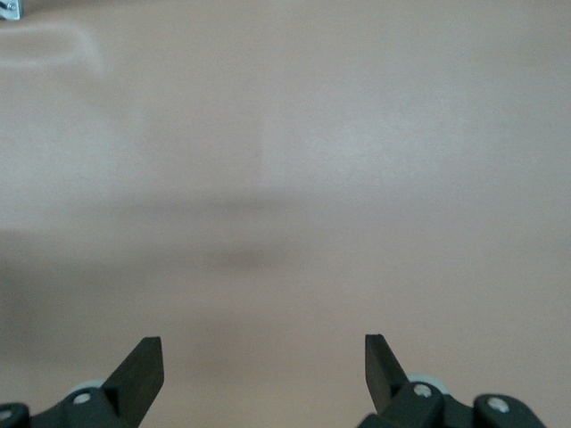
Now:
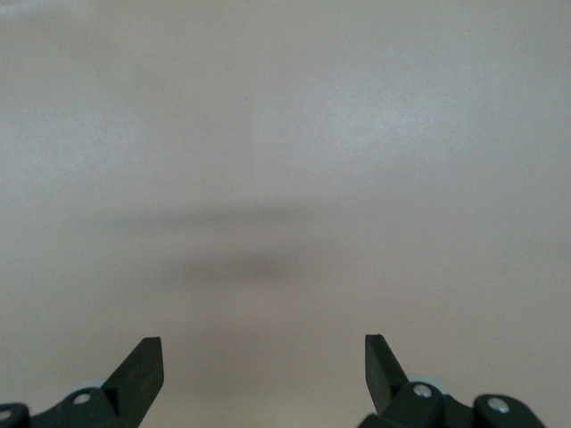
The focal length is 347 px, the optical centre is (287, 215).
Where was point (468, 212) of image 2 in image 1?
[456, 267]
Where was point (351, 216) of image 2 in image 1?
[350, 267]
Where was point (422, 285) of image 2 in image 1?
[412, 332]
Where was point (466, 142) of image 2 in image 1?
[455, 204]
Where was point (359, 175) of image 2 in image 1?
[358, 230]
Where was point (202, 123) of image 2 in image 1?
[213, 176]
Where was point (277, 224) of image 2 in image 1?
[281, 272]
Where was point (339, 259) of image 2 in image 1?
[337, 306]
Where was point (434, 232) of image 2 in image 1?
[425, 284]
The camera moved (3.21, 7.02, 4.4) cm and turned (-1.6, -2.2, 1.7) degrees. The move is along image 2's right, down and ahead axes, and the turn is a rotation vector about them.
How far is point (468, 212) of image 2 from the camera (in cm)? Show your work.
Same point in image 1: (456, 267)
Lens distortion: small
Without the rotation = (456, 267) rotated by (1.6, 2.2, -1.7) degrees = (474, 253)
Parallax in y = 253 - 212 = 41 px
Pixels from centre = 253 - 215 = 38 px
Depth = (focal length * move down - pixels from centre * move ahead) / parallax = (347 * 7.02 - 38 * 4.4) / 41 = (2435.94 - 167.2) / 41 = 2268.74 / 41 = 55.3 cm
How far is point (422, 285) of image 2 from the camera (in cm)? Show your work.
Same point in image 1: (412, 332)
Lens distortion: small
Without the rotation = (412, 332) rotated by (1.6, 2.2, -1.7) degrees = (429, 319)
Parallax in y = 319 - 285 = 34 px
Pixels from centre = 319 - 215 = 104 px
Depth = (focal length * move down - pixels from centre * move ahead) / parallax = (347 * 7.02 - 104 * 4.4) / 34 = (2435.94 - 457.6) / 34 = 1978.34 / 34 = 58.2 cm
